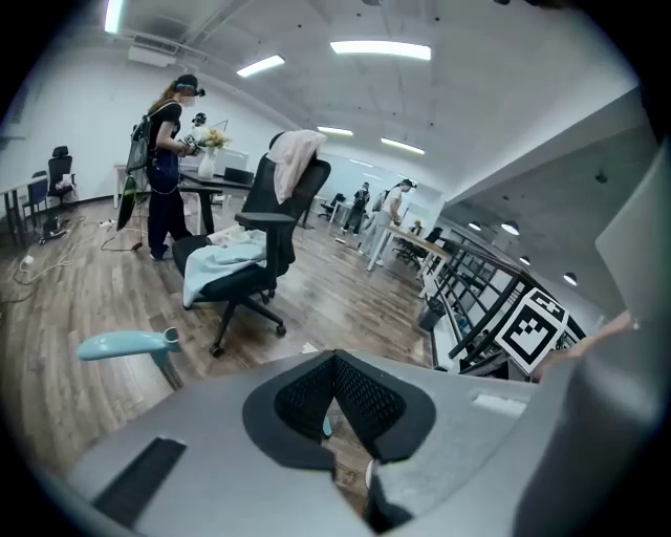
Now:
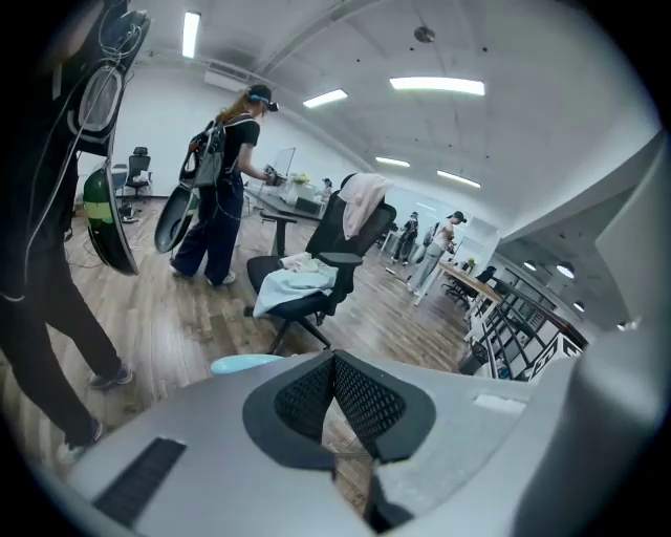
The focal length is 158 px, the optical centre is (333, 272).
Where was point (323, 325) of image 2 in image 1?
[273, 303]
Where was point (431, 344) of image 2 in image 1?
[388, 305]
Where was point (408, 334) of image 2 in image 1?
[364, 298]
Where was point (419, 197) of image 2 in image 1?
[365, 167]
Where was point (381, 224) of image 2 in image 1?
[315, 183]
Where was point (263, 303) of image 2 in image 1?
[190, 287]
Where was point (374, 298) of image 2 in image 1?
[327, 268]
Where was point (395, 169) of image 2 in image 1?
[339, 138]
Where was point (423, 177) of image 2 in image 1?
[367, 146]
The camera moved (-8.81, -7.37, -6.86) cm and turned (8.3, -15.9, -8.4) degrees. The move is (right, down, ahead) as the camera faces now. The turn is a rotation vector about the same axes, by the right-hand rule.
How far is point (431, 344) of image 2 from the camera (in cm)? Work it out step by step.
Same point in image 1: (388, 305)
Lens distortion: too large to triangulate
Depth ≈ 152.4 cm
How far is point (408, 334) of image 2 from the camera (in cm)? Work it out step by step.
Same point in image 1: (364, 298)
Lens distortion: small
With the camera's turn undone = (364, 298) rotated by (-8.3, 15.9, 8.4) degrees = (409, 335)
Disparity in x = 409 - 408 = 1 px, too small to triangulate
Depth ≈ 157.1 cm
